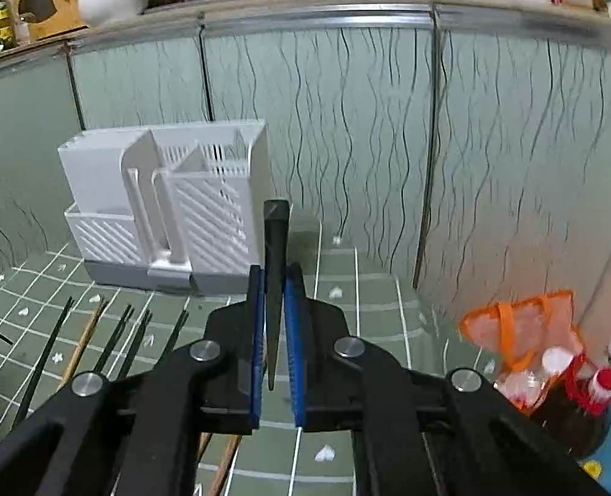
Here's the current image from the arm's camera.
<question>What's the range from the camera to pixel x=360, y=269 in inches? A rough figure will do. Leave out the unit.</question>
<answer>19</answer>
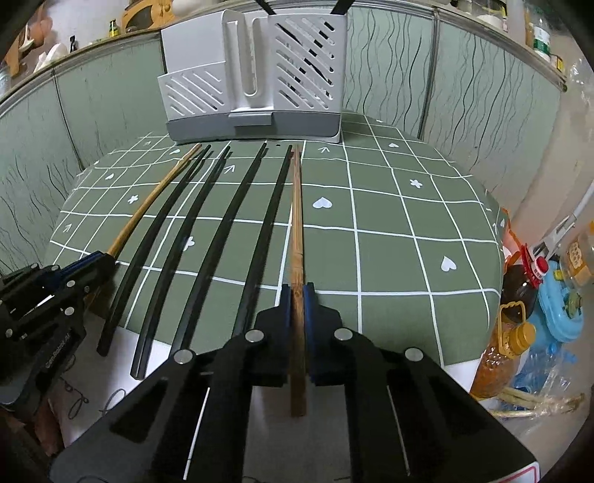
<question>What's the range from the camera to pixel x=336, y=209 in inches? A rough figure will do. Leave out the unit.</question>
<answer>7</answer>
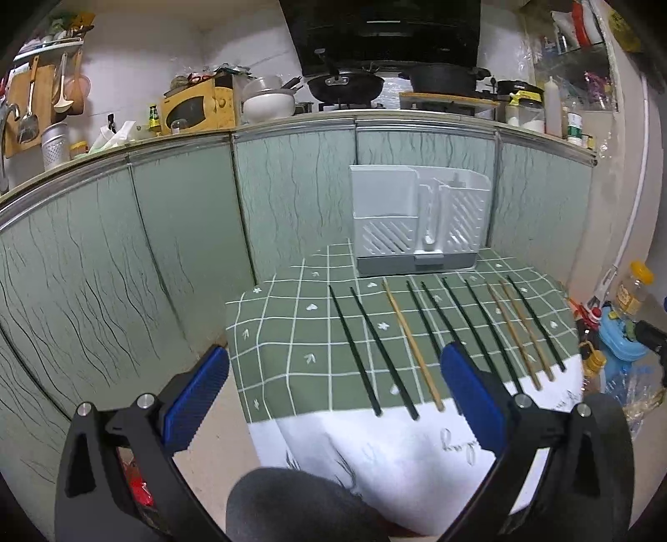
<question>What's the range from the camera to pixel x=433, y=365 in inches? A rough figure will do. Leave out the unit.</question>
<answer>11</answer>
